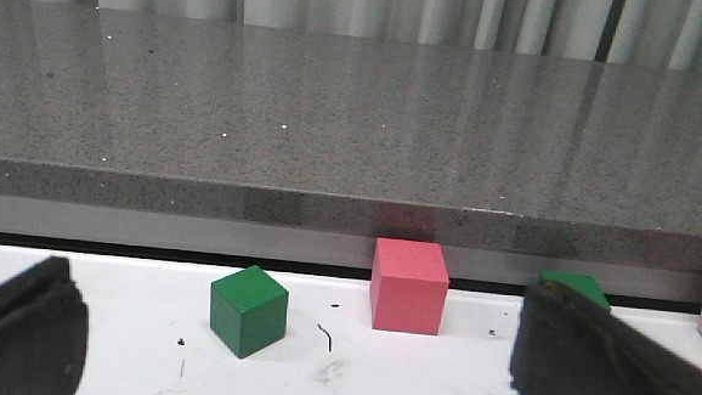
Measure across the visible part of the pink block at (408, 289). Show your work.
Real span ≈ 8.0 cm
Edges: (404, 330), (414, 242)
Span in pixels = sqrt((414 - 404)^2 + (330 - 242)^2) = 89 px
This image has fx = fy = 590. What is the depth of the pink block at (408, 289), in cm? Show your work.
Depth = focal length * real span / span in pixels = 590 * 8.0 / 89 = 53.0 cm
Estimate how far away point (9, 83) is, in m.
0.737
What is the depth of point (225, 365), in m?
0.486
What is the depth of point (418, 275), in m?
0.518
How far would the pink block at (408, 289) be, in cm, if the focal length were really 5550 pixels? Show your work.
Depth = focal length * real span / span in pixels = 5550 * 8.0 / 89 = 498.9 cm
